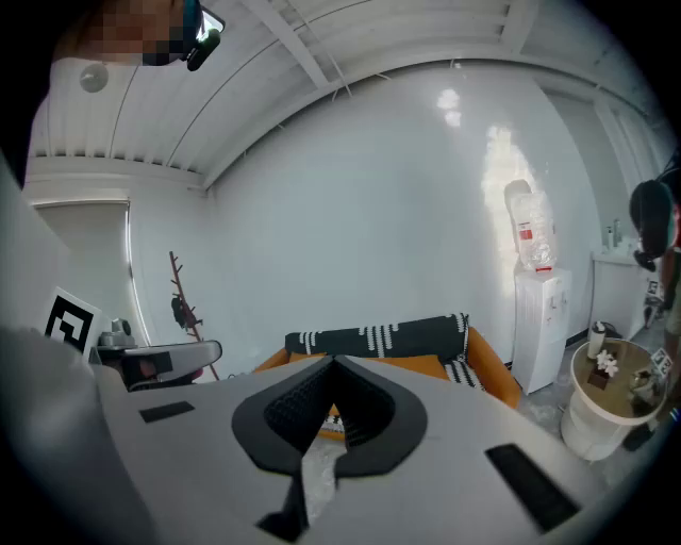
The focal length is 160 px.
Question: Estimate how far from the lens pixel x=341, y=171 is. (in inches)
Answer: 41.7 in

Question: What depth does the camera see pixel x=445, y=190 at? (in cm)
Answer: 84.6 cm

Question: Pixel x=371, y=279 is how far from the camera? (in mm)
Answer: 1099 mm

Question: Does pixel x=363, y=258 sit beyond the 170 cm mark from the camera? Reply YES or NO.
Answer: NO

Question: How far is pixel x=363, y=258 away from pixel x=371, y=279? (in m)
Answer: 0.159 m

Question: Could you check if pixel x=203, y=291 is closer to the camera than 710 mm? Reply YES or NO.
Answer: NO

